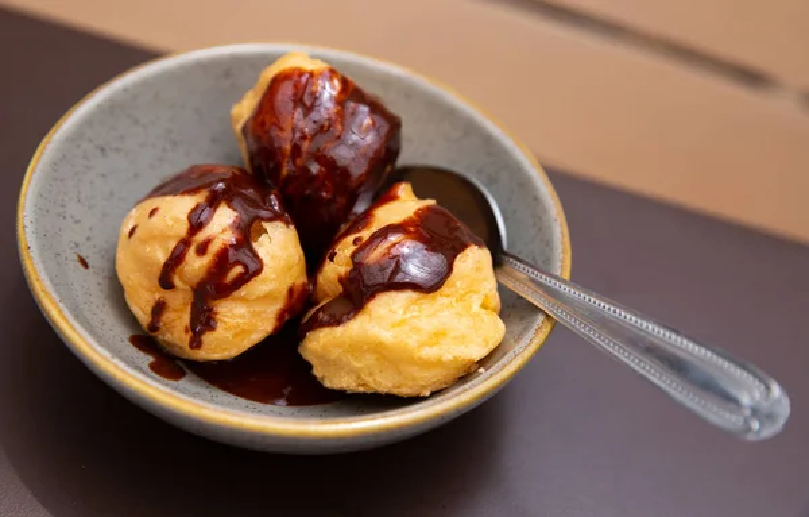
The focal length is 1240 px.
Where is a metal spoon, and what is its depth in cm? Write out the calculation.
Position in the image: (616, 323)
Edge pixels: (395, 172), (778, 431)
Size in pixels = √((778 − 395)² + (431 − 172)²) = 462 px
True size ≈ 12.2 cm
Distance = focal length × true size / size in pixels = 1240 × 12.2 / 462 = 32.7 cm
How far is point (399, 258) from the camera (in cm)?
35.1
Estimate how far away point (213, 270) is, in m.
0.351
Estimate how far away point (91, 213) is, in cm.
38.4
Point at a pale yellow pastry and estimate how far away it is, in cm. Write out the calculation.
Position in the image: (402, 316)
Edge pixels: (313, 365), (491, 265)
Size in pixels = √((491 − 313)² + (365 − 265)²) = 204 px
True size ≈ 5.7 cm
Distance = focal length × true size / size in pixels = 1240 × 5.7 / 204 = 34.6 cm
